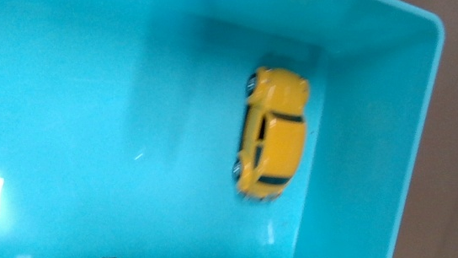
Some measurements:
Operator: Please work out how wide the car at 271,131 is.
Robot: 5.1 centimeters
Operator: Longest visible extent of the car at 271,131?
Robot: 10.8 centimeters
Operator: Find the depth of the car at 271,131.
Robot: 24.8 centimeters
